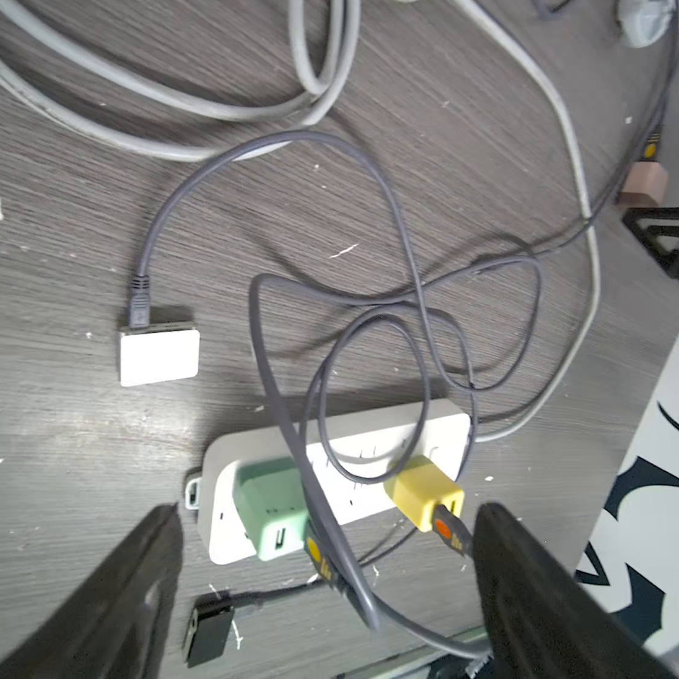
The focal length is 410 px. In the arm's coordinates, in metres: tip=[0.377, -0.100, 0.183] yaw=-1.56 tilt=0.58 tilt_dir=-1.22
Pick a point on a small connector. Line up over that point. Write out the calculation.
Small connector: at (420, 487)
Going straight down, the gripper lands at: (171, 329)
Error right in the picture ≈ 0.154 m
Error up in the picture ≈ -0.133 m
Picture right, in the arm's axes = (cos(yaw), sin(yaw)) = (cos(-1.56), sin(-1.56)) = (0.011, -1.000)
Picture up, in the arm's axes = (-sin(yaw), cos(yaw)) = (1.000, 0.011)
Move = error right × picture right + error up × picture up = 0.154 × (0.011, -1.000) + (-0.133) × (1.000, 0.011) = (-0.131, -0.155) m
New position = tip + move = (0.377, -0.100) + (-0.131, -0.155) = (0.246, -0.255) m
Distance to move = √((-0.131)² + (-0.155)²) = 0.203 m
Lined up before moving (within 0.02 m)? 0.203 ≥ 0.02, so no
